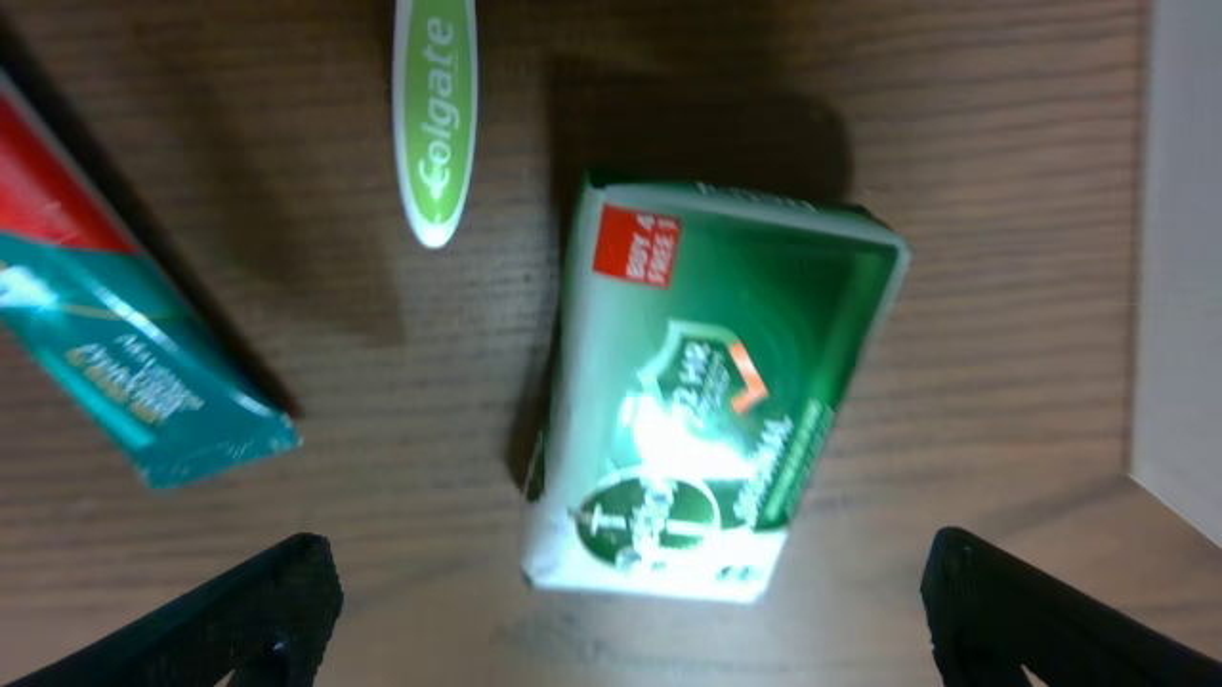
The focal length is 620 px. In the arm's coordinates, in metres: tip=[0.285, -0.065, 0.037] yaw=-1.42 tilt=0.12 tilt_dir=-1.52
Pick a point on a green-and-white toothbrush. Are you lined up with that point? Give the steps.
Green-and-white toothbrush: pixel (436, 123)
Going straight down, the gripper lands at: (597, 478)
Offset right in the image ≈ -0.024 m
Offset up in the image ≈ 0.060 m
Image right, in the arm's axes = (cos(yaw), sin(yaw)) = (cos(-1.42), sin(-1.42)) = (0.150, -0.989)
Image up, in the arm's axes = (-sin(yaw), cos(yaw)) = (0.989, 0.150)
Move = offset right * image right + offset up * image up = -0.024 * (0.150, -0.989) + 0.060 * (0.989, 0.150) = (0.056, 0.033) m
Goal = tip + move = (0.285, -0.065) + (0.056, 0.033) = (0.341, -0.032) m
Distance to move = sqrt(0.056^2 + 0.033^2) = 0.065 m
Lined up (within 0.02 m)? 0.065 >= 0.02, so no
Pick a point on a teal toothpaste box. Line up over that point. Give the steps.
Teal toothpaste box: pixel (125, 333)
Going straight down, the gripper lands at: (597, 478)
Offset right in the image ≈ -0.082 m
Offset up in the image ≈ 0.026 m
Image right, in the arm's axes = (cos(yaw), sin(yaw)) = (cos(-1.42), sin(-1.42)) = (0.150, -0.989)
Image up, in the arm's axes = (-sin(yaw), cos(yaw)) = (0.989, 0.150)
Move = offset right * image right + offset up * image up = -0.082 * (0.150, -0.989) + 0.026 * (0.989, 0.150) = (0.013, 0.085) m
Goal = tip + move = (0.285, -0.065) + (0.013, 0.085) = (0.298, 0.020) m
Distance to move = sqrt(0.013^2 + 0.085^2) = 0.086 m
Lined up to begin with (within 0.02 m)? 0.086 >= 0.02, so no
